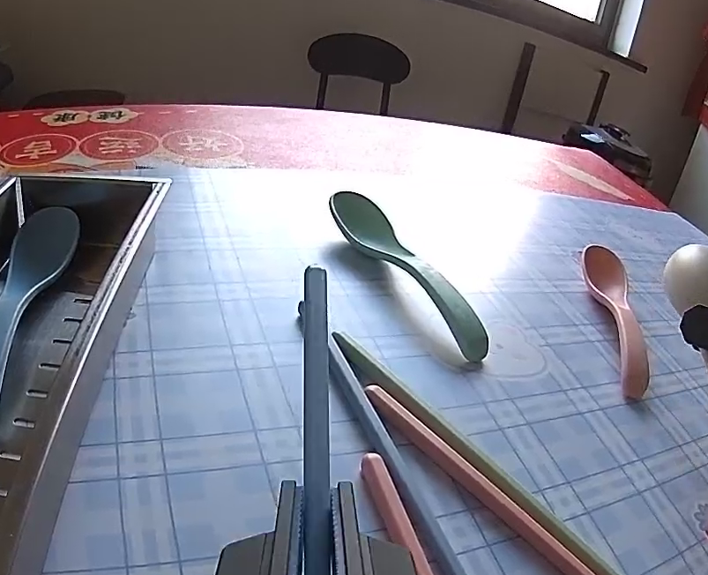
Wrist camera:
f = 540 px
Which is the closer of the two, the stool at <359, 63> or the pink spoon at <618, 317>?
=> the pink spoon
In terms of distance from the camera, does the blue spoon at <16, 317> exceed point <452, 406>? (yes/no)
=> no
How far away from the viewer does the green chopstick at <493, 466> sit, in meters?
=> 0.193 meters
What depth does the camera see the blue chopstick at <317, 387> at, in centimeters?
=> 12.7 centimeters
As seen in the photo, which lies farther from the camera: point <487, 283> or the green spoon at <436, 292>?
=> point <487, 283>
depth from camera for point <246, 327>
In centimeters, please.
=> 24.4 centimeters
